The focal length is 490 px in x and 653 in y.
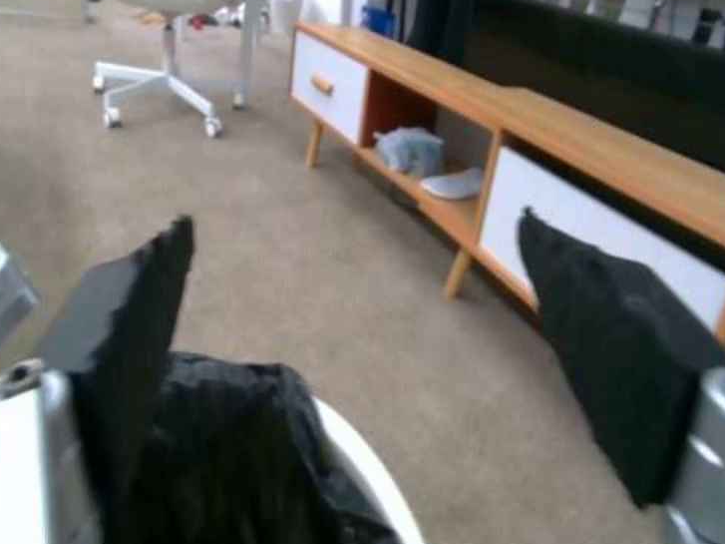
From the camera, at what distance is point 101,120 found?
1.741 m

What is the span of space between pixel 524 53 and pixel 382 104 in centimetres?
41.5

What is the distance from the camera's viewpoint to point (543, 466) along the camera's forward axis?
916mm

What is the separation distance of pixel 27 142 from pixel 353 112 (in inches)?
41.90

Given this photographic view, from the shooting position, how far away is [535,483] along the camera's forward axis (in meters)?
0.884

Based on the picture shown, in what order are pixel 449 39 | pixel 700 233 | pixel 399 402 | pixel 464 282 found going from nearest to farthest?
pixel 700 233 < pixel 399 402 < pixel 464 282 < pixel 449 39

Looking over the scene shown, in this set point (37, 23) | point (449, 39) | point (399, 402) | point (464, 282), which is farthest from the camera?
point (37, 23)

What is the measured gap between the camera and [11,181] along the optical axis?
4.189 feet

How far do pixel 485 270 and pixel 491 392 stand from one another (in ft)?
1.490

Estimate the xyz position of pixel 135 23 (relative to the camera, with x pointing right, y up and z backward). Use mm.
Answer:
(-1556, 1275, -3147)

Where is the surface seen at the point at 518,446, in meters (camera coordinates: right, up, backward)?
(0.288, -0.244, -0.941)

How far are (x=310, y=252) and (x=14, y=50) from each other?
196.0 centimetres

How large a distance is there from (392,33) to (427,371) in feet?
8.281

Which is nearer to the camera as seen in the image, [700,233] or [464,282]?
[700,233]

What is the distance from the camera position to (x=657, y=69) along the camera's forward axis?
112.5 cm

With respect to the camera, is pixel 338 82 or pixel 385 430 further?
pixel 338 82

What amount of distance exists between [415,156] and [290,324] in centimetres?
54.9

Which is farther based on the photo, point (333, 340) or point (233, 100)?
point (233, 100)

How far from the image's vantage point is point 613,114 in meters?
1.209

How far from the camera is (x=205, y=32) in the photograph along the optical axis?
131.05 inches

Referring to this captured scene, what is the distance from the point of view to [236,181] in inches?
61.88

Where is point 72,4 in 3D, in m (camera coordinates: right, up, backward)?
(-1.818, 1.257, -2.839)

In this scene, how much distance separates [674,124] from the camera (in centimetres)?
110.3
